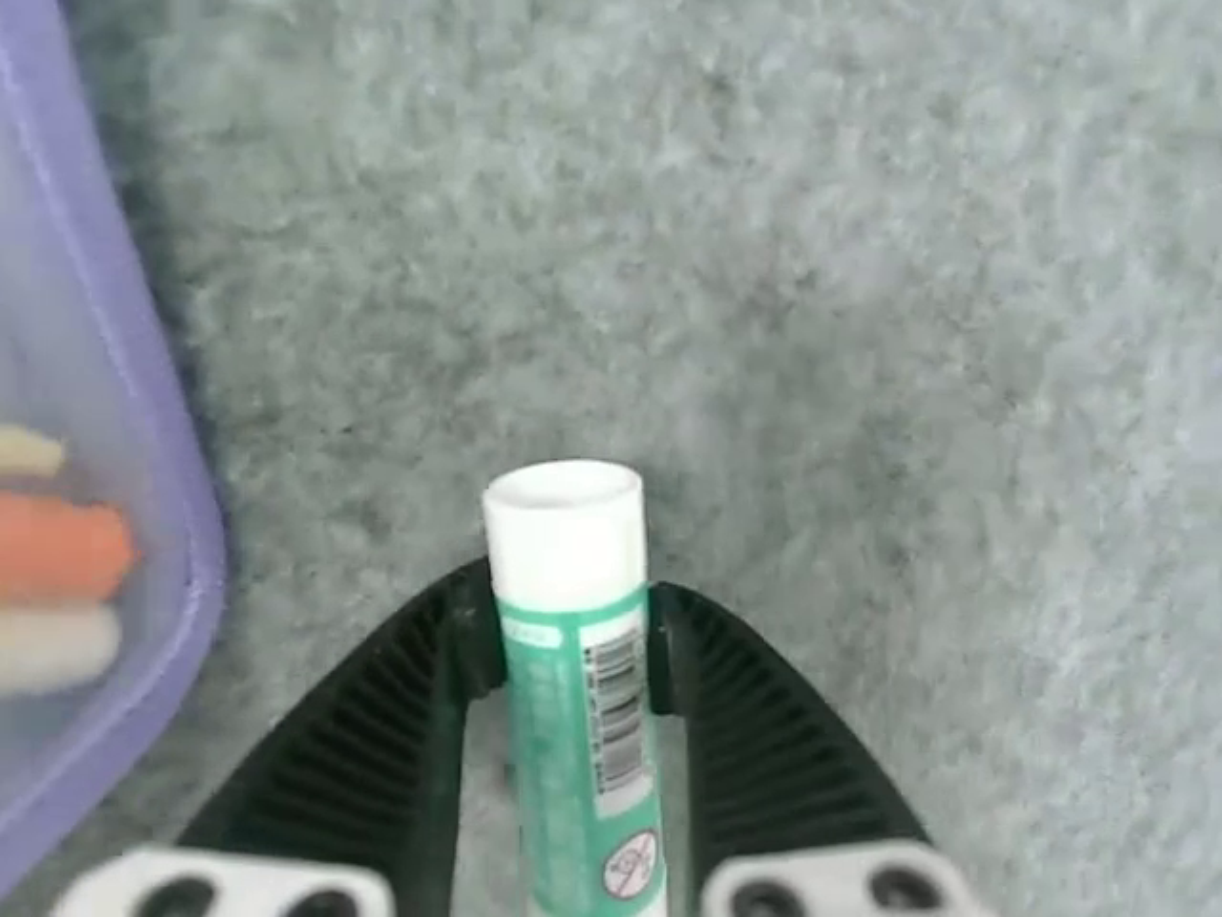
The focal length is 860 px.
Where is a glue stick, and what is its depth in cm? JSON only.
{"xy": [562, 520], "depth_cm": 10.4}
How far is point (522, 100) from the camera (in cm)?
11.2
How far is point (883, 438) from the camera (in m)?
0.14
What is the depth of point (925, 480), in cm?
14.2
